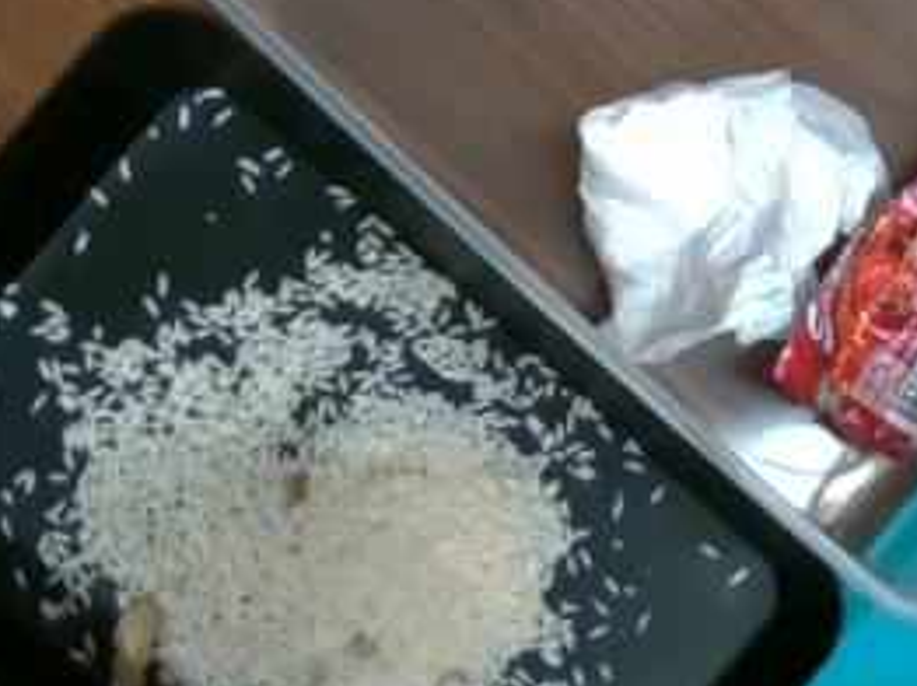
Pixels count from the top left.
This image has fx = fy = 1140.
(1) If the arm swaps the places of the red wrapper and the white tissue, which way does the white tissue travel in the image, right or left?
Solution: right
(2) Which is horizontally closer to the image's left edge, the white tissue or the red wrapper?
Solution: the white tissue
(3) Suppose the wrist-camera picture is spun 180 degrees. Of the white tissue or the red wrapper, which ends up closer to the image's top?
Solution: the red wrapper
